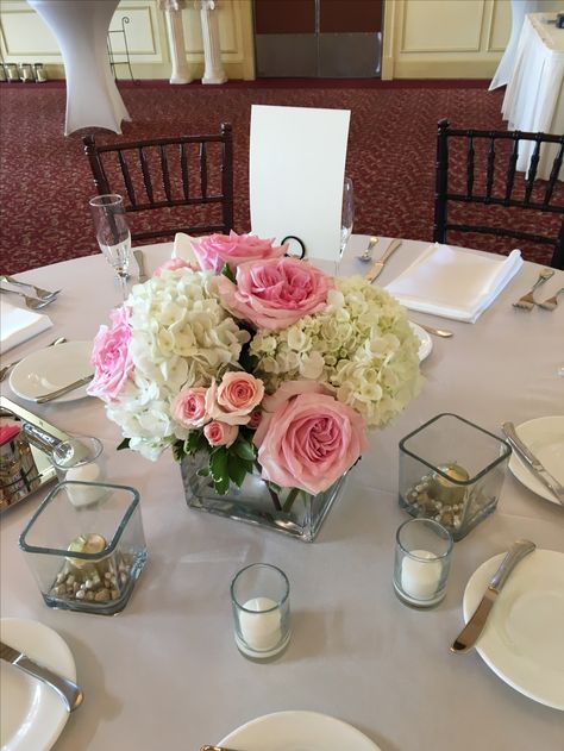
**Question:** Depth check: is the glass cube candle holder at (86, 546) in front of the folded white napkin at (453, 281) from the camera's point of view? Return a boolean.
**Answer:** True

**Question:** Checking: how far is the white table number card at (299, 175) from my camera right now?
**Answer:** Roughly 135.1 centimeters

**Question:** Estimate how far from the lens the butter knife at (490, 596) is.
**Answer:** Roughly 92.3 centimeters

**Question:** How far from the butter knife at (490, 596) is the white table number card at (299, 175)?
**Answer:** Roughly 66.8 centimeters

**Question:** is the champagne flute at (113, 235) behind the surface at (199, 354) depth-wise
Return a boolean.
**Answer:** True

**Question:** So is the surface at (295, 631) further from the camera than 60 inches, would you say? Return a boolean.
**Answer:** False

